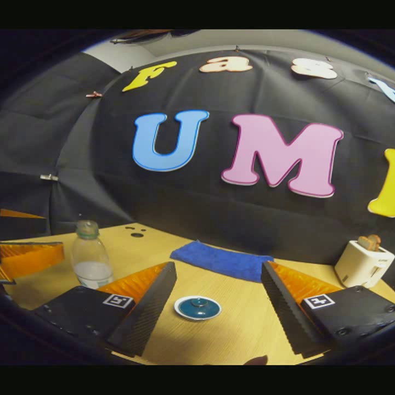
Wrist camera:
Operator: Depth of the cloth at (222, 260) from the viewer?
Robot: 0.509 m
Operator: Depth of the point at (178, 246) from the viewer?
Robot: 0.611 m
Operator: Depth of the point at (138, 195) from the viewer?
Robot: 0.740 m
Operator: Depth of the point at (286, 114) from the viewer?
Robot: 0.421 m
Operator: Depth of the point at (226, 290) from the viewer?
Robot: 0.353 m
